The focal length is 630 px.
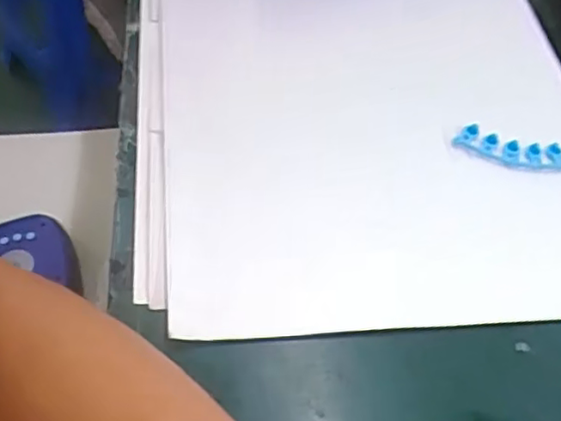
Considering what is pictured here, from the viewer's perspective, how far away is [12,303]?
34.8 cm

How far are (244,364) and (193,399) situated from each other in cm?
7.8

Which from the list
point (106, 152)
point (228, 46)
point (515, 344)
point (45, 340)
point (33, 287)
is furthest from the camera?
point (228, 46)

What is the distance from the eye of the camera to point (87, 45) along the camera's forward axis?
142.1cm

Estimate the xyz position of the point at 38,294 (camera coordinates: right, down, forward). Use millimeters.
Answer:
(-144, 50, 370)

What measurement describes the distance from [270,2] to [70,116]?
93.8cm

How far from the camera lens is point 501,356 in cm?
42.9

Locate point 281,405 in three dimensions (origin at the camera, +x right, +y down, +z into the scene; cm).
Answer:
(0.1, 12.5, 40.0)

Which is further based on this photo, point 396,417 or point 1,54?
point 1,54

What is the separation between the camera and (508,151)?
54.9cm

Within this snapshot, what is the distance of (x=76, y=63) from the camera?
147.2 centimetres

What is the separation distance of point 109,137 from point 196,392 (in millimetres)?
789

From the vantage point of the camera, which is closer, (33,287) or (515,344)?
(33,287)

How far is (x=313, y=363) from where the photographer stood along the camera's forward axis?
0.415m

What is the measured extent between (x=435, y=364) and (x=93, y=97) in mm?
1343

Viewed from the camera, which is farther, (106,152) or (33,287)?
(106,152)

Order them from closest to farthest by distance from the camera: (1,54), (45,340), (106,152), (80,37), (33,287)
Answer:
(45,340) < (33,287) < (106,152) < (80,37) < (1,54)

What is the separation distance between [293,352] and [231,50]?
870 mm

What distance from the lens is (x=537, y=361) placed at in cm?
43.6

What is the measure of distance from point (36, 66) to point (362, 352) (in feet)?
4.497

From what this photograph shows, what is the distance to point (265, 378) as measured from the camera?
1.336 ft

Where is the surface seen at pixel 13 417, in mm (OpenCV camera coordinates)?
(-148, 115, 342)

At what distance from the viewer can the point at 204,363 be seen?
0.407m
